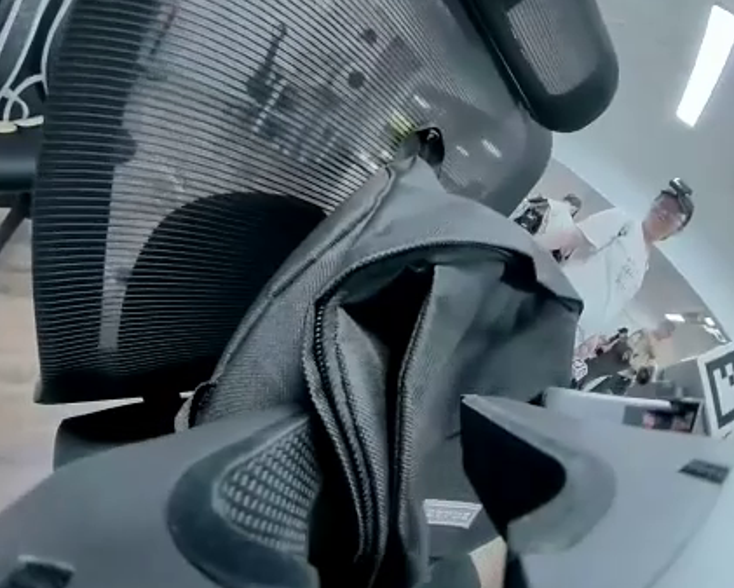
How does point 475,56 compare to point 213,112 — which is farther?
point 475,56

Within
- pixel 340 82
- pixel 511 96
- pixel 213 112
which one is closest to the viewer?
pixel 213 112

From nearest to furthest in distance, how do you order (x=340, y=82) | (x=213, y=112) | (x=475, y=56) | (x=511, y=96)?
(x=213, y=112) → (x=340, y=82) → (x=475, y=56) → (x=511, y=96)

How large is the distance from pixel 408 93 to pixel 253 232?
169mm

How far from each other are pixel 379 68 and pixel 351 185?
3.76 inches

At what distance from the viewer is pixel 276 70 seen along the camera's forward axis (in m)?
0.13

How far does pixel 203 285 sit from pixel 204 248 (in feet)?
0.10

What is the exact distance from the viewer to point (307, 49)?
0.420 feet

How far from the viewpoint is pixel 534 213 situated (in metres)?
2.01

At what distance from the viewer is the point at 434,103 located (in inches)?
7.80

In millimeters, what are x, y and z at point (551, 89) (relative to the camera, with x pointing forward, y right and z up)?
(212, 214, 240)

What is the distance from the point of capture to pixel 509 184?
0.32 m

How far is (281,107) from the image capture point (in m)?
0.14

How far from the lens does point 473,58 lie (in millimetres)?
181

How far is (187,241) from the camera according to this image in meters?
0.17

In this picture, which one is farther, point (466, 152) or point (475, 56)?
point (466, 152)

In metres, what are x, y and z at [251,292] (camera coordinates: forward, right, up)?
(0.218, -0.099, 0.001)

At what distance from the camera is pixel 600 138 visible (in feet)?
7.09

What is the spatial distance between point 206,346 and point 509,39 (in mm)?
421

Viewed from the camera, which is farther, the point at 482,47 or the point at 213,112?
the point at 482,47

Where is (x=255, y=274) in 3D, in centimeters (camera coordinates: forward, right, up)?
(21.1, -9.2, 1.5)

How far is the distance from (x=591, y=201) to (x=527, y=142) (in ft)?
11.46

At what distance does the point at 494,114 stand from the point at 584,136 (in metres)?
3.73
